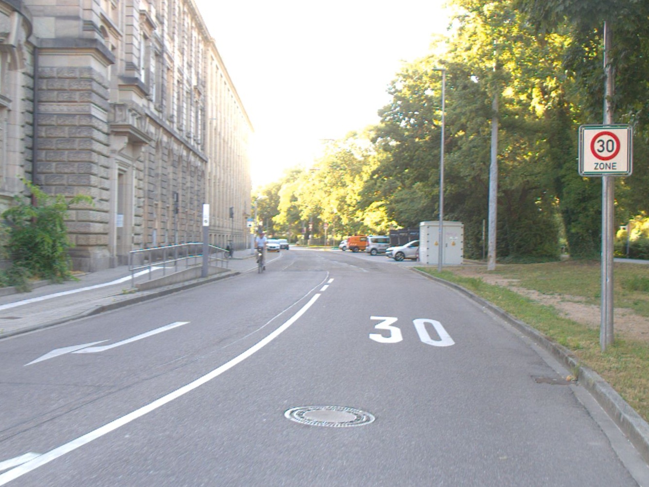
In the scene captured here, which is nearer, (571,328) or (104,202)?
(571,328)

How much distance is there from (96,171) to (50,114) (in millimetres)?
2135

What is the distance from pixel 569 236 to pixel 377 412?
105ft

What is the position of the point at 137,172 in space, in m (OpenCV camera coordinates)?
(-7.26, -2.62, 30.19)

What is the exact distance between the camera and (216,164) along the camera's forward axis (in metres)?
65.8

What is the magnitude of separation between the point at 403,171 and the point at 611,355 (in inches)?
1669

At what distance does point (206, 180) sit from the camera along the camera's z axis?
5954 centimetres

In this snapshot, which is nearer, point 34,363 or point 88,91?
point 34,363

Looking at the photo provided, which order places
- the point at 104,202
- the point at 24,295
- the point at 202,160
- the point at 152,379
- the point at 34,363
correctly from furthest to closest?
the point at 202,160, the point at 104,202, the point at 24,295, the point at 34,363, the point at 152,379

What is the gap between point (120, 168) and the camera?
27148 millimetres

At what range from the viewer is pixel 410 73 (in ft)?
147

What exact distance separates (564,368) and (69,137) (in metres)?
17.6

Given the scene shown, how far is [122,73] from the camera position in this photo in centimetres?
2933

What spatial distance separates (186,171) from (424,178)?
1572cm

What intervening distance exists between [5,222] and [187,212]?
31885mm

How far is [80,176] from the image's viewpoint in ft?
77.0

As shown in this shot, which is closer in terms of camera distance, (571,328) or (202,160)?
(571,328)

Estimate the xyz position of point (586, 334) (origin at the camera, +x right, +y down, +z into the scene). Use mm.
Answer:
(4019, 1336, 12432)

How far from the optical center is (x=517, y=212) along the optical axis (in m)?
48.7

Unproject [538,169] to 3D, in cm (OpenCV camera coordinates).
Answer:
(993, -328, 3726)

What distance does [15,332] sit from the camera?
12.0 m

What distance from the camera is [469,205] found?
54704 millimetres

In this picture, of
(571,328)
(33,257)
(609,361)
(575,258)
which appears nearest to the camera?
(609,361)
